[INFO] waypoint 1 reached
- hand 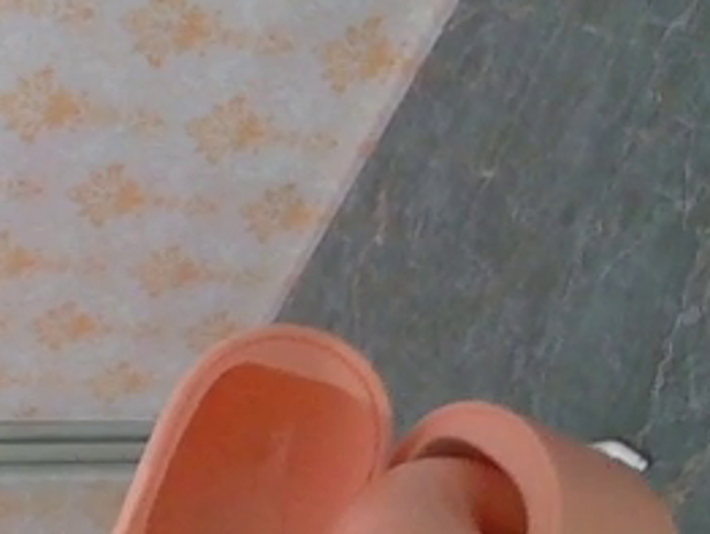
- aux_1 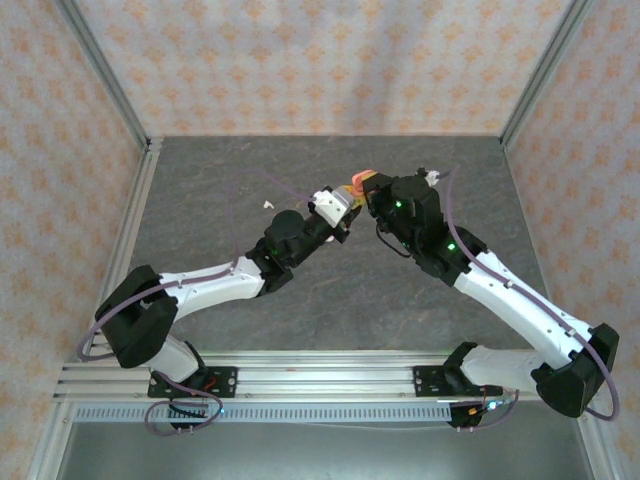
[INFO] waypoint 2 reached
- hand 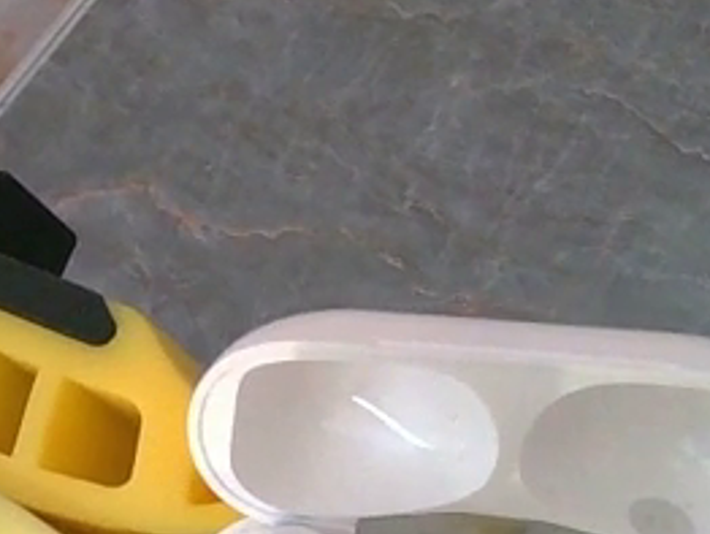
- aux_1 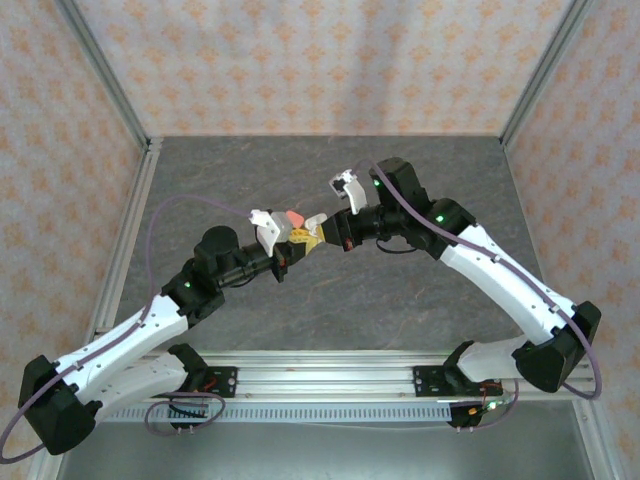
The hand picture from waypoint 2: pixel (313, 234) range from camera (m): 0.488
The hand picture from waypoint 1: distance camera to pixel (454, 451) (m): 0.101
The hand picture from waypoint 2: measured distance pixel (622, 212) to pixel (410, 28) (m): 0.145
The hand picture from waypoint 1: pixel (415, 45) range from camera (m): 0.667
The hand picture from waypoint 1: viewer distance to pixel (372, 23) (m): 0.649
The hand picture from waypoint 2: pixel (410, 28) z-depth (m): 0.505
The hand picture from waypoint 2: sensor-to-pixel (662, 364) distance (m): 0.096
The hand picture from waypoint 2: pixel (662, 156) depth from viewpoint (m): 0.422
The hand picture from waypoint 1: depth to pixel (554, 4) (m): 0.563
